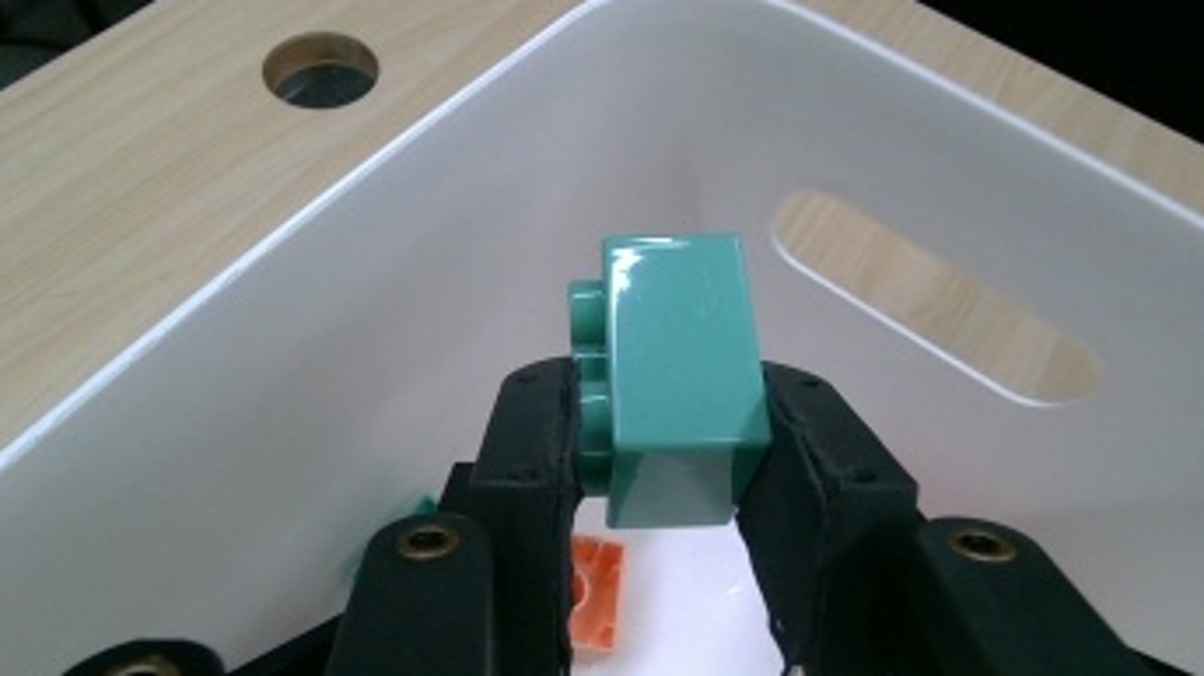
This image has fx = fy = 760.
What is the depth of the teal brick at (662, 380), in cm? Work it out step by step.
Real size ≈ 2.2 cm
Edge pixels: (576, 385), (761, 376)
Size in the image = √((761 − 576)² + (385 − 376)²) = 185 px
Distance = focal length × real size / size in the image = 760 × 2.2 / 185 = 9.0 cm
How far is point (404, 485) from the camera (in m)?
0.207
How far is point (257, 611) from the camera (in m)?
0.174
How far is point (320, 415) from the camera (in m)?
0.151
